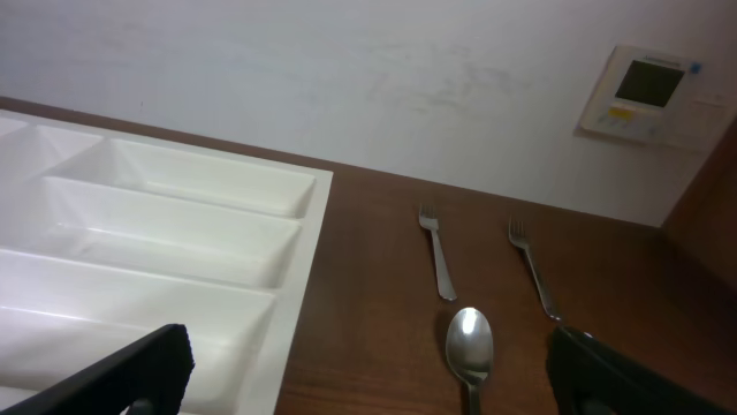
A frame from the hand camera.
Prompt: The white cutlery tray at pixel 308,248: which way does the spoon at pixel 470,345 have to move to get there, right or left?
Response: left

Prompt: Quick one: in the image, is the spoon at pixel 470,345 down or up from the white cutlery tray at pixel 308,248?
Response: down

